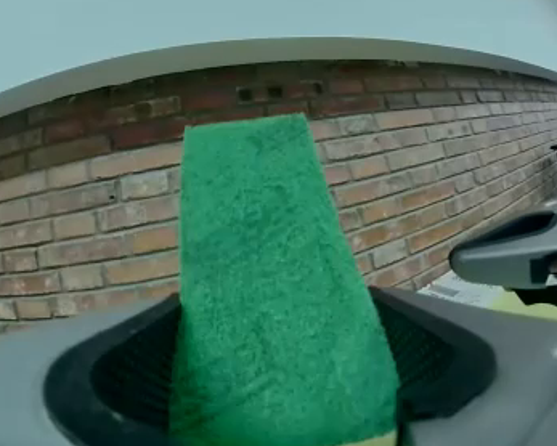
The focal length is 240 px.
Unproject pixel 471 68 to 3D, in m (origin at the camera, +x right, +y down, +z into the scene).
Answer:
(0.780, -0.575, 0.694)

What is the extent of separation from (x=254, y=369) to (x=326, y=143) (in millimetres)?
560

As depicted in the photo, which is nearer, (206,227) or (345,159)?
(206,227)

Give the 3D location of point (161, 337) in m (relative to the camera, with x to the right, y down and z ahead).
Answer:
(-0.037, 0.038, 0.073)

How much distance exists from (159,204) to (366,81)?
0.63 meters

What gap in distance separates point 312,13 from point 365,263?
23.65 inches

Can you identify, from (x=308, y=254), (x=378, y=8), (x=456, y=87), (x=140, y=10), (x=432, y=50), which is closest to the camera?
(x=308, y=254)

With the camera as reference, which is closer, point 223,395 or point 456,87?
point 223,395

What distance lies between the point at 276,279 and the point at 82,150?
0.59 meters

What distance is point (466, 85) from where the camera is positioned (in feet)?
2.25

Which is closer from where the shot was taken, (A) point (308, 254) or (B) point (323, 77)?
(A) point (308, 254)

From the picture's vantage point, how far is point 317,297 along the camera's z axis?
84 mm

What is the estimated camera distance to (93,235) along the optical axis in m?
0.46

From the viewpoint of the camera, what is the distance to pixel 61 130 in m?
0.42

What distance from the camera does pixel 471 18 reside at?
1.760 feet

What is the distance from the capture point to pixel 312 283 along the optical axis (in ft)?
0.28

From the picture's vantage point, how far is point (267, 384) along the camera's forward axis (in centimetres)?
7.1

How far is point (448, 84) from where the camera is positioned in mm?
661

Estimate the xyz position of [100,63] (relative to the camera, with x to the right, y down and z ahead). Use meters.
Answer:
(-0.332, -0.283, 0.321)

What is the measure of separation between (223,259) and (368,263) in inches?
22.61

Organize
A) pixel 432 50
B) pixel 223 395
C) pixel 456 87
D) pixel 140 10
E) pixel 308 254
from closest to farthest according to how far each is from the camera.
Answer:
pixel 223 395, pixel 308 254, pixel 140 10, pixel 432 50, pixel 456 87

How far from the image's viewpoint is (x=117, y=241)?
470 mm
